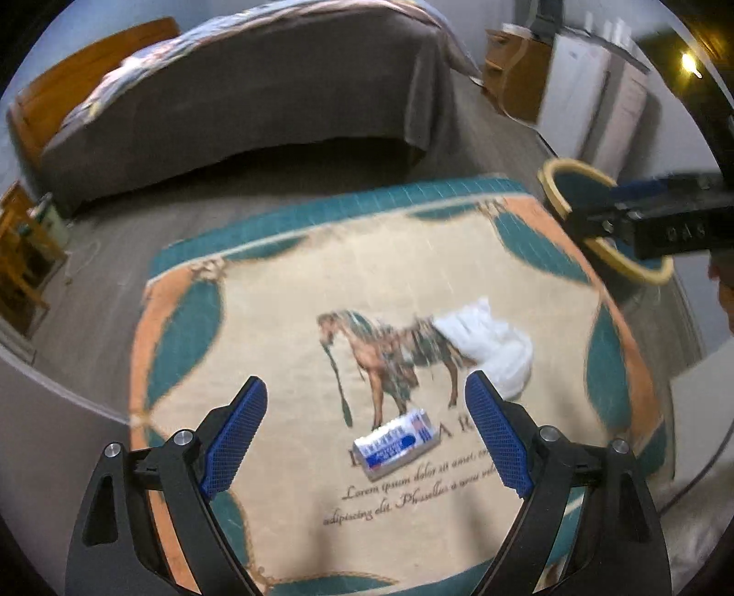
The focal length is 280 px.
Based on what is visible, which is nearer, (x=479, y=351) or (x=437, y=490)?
(x=437, y=490)

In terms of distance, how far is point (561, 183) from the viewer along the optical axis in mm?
357

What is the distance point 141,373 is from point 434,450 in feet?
0.889

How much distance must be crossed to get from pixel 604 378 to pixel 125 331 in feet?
2.816

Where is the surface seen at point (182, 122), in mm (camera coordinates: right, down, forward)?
(-538, -526, 563)

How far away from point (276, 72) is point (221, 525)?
789 mm

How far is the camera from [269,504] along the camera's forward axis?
155mm

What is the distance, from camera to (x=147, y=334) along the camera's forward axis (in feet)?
0.737

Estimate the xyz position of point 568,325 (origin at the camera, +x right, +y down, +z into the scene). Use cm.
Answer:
(18.9, 2.2, 21.7)

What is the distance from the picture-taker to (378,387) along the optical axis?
207 mm

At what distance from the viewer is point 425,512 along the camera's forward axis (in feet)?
0.493

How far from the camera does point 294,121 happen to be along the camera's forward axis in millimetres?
578

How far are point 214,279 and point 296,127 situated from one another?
528 mm

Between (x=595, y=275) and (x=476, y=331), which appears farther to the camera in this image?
(x=595, y=275)

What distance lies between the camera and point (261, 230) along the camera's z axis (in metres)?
0.286

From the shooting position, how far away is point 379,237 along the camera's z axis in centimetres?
28.2

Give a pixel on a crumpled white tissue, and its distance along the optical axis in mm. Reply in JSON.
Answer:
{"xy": [486, 344], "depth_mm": 208}
